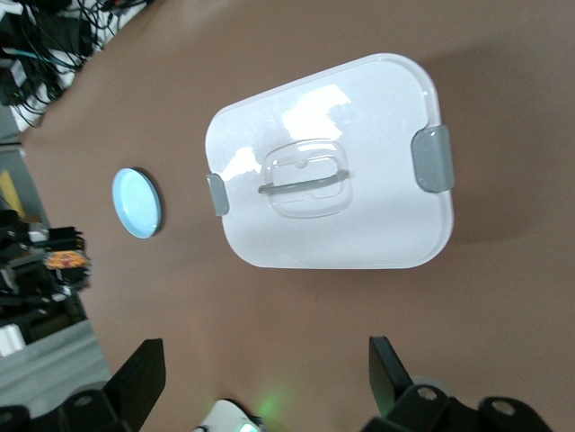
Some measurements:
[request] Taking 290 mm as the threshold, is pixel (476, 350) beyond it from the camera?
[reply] Yes
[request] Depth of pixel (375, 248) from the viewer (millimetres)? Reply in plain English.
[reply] The depth of pixel (375, 248) is 423 mm.
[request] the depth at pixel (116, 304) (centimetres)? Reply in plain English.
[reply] Looking through the camera, pixel (116, 304) is about 114.5 cm away.
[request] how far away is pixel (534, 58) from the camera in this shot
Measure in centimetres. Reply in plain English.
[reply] From where the picture was taken, pixel (534, 58) is about 40.9 cm away.
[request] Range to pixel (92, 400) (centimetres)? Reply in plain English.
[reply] Pixel (92, 400) sits 10.3 cm from the camera.
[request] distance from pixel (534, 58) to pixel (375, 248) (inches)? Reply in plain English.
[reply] The actual distance between pixel (534, 58) and pixel (375, 248) is close to 11.6 in.
